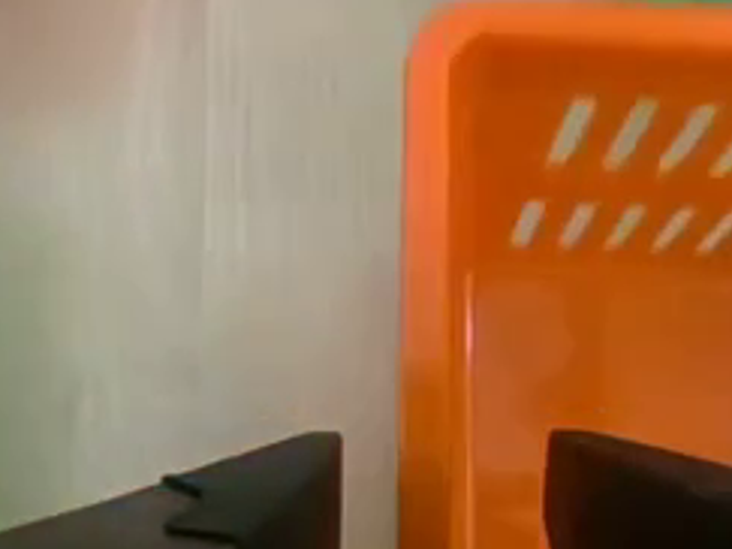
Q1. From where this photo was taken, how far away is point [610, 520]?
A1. About 8.6 cm.

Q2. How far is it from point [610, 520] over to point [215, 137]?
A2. About 11.5 cm.

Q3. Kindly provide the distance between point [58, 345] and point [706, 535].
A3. About 12.2 cm.

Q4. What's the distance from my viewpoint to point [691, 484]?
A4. About 7.8 cm.

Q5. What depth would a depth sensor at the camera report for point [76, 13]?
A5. About 18.5 cm.

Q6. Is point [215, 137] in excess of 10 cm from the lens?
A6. Yes.

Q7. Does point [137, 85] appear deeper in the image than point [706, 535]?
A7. Yes.

